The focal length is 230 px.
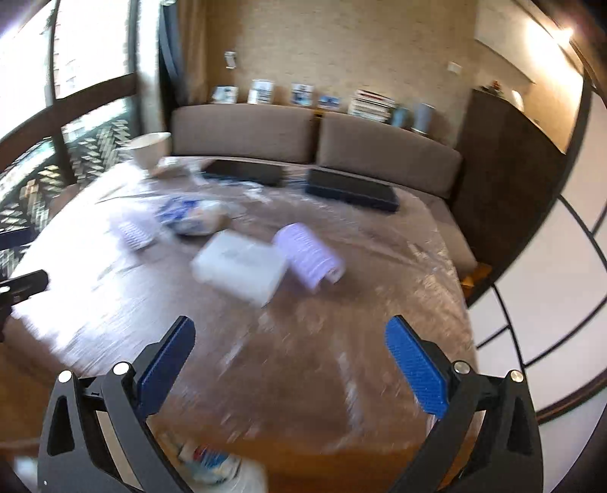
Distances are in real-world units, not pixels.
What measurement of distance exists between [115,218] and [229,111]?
114.2cm

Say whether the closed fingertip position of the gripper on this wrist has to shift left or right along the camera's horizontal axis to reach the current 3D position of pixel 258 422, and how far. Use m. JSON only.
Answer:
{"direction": "left", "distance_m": 0.029}

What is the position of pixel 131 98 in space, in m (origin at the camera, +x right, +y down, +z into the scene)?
(-1.042, -1.004, 0.948)

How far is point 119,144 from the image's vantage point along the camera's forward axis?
3.522 ft

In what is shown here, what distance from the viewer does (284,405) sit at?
158 mm

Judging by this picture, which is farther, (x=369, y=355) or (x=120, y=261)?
(x=120, y=261)

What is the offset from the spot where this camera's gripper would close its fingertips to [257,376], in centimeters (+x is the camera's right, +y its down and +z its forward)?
(-3.2, 6.4, 4.4)

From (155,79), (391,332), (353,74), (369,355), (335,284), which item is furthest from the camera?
(353,74)

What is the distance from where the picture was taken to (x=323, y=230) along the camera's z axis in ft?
1.043

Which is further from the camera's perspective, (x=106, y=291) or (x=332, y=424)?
(x=106, y=291)

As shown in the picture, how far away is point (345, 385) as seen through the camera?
0.568ft

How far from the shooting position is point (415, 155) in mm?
1154

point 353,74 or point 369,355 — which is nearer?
point 369,355

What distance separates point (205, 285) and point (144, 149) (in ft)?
0.923

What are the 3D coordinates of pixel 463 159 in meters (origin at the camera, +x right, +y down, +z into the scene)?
(1.100, -0.631, 1.125)

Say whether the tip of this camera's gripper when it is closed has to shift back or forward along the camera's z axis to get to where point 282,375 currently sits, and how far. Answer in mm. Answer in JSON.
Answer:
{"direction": "forward", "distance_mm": 47}

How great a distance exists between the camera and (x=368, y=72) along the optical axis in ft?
3.564

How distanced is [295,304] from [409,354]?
15.2 cm

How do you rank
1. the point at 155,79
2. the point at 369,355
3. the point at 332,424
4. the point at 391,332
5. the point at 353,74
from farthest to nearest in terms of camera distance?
1. the point at 353,74
2. the point at 155,79
3. the point at 369,355
4. the point at 332,424
5. the point at 391,332

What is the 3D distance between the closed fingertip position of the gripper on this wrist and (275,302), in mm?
99

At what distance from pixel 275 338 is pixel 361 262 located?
0.138 metres

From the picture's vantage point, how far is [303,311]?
0.221 metres

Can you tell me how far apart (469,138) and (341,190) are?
147.0cm

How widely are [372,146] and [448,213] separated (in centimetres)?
62.2

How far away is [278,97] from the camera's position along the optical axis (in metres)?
1.272

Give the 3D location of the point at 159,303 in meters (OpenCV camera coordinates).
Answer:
(-0.151, 0.054, 0.225)

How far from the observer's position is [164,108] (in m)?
1.084
